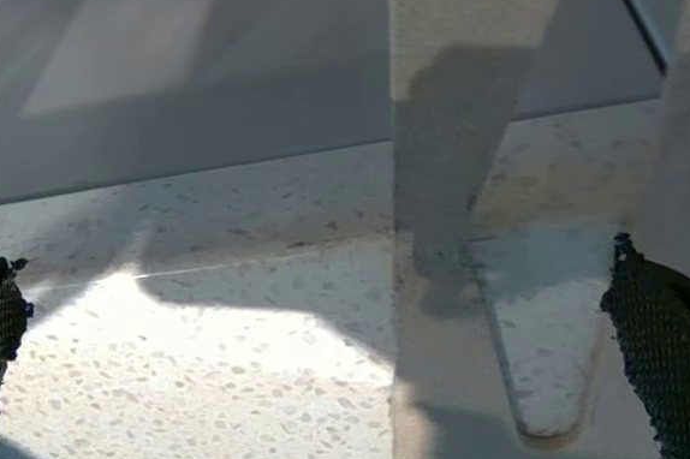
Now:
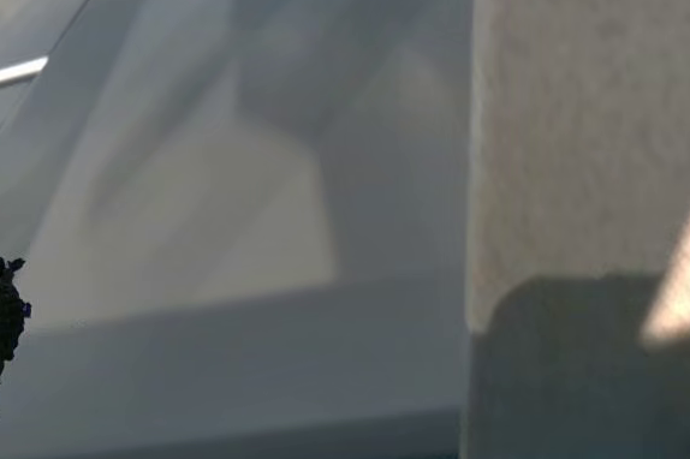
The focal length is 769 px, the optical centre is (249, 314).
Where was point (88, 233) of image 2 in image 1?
[103, 44]
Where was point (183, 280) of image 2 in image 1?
[188, 71]
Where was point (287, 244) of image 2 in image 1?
[282, 41]
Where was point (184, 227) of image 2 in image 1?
[190, 35]
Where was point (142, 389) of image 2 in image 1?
[151, 144]
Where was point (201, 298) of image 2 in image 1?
[204, 82]
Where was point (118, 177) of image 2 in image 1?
[130, 3]
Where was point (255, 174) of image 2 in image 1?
out of view
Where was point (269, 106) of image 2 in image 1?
out of view
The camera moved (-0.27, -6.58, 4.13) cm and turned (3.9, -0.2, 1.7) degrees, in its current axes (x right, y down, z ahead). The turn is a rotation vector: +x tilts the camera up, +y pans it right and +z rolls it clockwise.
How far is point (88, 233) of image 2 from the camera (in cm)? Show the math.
Same point in image 1: (103, 44)
Lens distortion: small
Corrected for the turn = (103, 44) rotated by (-3.9, 0.2, -1.7) degrees = (102, 106)
Parallax in y = 106 − 233 = -127 px
Pixels from centre = 106 − 314 = -208 px
Depth = (focal length × move down − pixels from centre × move ahead) / parallax = (769 × (-6.58) − (-208) × 4.13) / (-127) = (-5060.02 − (-859.04)) / (-127) = -4200.98 / (-127) = 33.1 cm
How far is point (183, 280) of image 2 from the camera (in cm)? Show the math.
Same point in image 1: (188, 71)
Lens distortion: small
Corrected for the turn = (188, 71) rotated by (-3.9, 0.2, -1.7) degrees = (186, 129)
Parallax in y = 129 − 280 = -151 px
Pixels from centre = 129 − 314 = -185 px
Depth = (focal length × move down − pixels from centre × move ahead) / parallax = (769 × (-6.58) − (-185) × 4.13) / (-151) = (-5060.02 − (-764.05)) / (-151) = -4295.97 / (-151) = 28.5 cm
